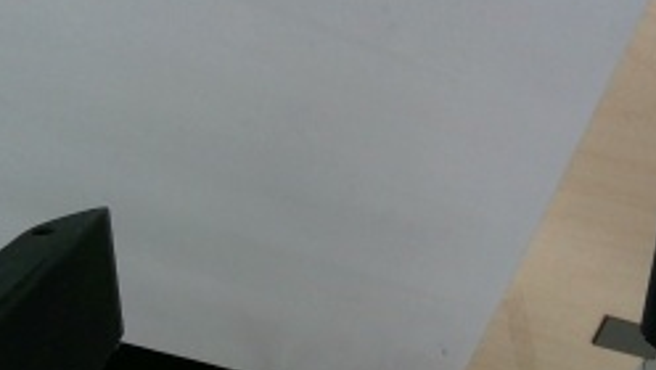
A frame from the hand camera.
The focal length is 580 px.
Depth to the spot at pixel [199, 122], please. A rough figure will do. 0.32 meters.
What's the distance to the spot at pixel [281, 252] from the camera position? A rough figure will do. 0.34 meters.
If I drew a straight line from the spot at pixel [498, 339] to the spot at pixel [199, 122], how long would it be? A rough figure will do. 0.25 meters.
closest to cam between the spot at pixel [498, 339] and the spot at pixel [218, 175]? The spot at pixel [218, 175].
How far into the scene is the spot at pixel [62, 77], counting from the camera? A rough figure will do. 0.31 meters.
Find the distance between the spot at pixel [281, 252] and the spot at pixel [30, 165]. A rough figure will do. 0.15 meters.
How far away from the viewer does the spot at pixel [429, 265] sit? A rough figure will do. 0.35 meters.
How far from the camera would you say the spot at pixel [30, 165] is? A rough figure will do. 0.32 meters.
